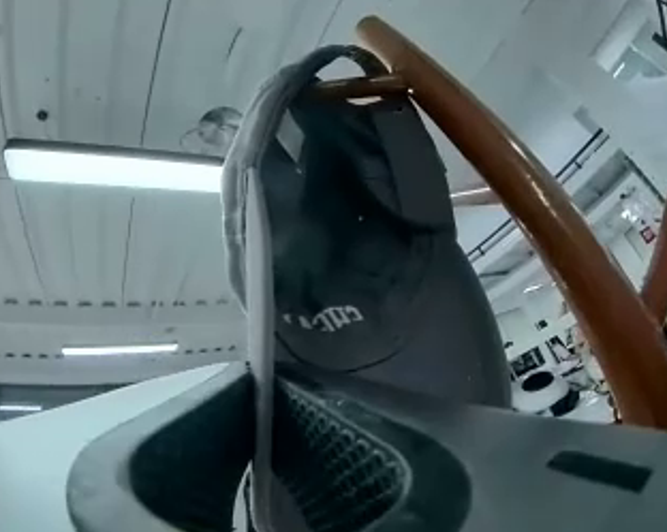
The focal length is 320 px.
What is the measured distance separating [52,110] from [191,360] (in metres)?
4.440

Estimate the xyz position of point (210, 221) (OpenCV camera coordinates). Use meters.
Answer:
(-0.876, -0.312, 2.189)

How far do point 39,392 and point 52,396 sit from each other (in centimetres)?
20.4

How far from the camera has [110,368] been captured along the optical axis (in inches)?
159.25

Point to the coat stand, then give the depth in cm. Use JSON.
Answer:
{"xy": [535, 223], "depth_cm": 16.6}

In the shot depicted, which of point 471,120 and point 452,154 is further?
point 452,154

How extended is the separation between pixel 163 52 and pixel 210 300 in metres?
2.650

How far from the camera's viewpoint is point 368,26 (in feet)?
0.781

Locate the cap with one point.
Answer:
[375, 263]

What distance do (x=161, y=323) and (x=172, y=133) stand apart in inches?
93.61

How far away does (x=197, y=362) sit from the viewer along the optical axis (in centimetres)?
480.7

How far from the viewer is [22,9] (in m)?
0.626

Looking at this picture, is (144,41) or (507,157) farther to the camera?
(144,41)

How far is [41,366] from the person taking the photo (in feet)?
11.039

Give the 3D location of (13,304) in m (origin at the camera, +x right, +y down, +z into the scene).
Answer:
(-2.984, 0.515, 2.186)

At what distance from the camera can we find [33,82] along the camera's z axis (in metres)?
0.882

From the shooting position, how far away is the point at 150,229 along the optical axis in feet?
6.674

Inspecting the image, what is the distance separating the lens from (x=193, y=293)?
3053 mm

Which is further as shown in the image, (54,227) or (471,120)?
(54,227)
